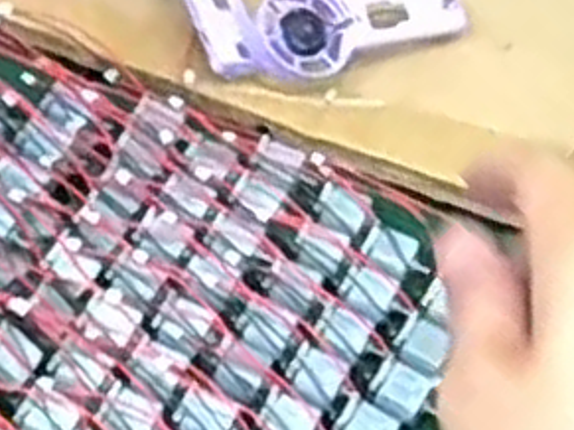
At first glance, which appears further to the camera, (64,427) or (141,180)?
(141,180)

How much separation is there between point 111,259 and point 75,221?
19 millimetres

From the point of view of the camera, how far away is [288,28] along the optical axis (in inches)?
20.35

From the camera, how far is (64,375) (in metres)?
0.452

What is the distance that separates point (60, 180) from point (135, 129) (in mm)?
38

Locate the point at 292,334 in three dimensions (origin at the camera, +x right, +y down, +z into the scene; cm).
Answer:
(0.2, 4.2, 47.1)

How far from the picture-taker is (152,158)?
0.503 meters

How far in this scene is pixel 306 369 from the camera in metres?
0.463

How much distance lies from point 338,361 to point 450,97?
5.20 inches

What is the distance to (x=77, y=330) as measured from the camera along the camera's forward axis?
46.1cm

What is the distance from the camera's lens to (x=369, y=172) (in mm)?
512

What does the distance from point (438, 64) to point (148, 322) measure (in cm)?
17.1

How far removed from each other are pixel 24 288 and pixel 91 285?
0.023 m

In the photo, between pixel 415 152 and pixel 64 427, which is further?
pixel 415 152

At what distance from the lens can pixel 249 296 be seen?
0.478 meters

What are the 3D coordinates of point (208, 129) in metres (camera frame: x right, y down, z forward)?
(-0.031, -0.034, 0.515)

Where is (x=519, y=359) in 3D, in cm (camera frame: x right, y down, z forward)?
(5.3, 3.3, 30.3)

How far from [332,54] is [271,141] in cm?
4.3

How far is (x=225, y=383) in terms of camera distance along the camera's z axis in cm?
45.9

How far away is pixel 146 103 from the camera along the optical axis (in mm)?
515
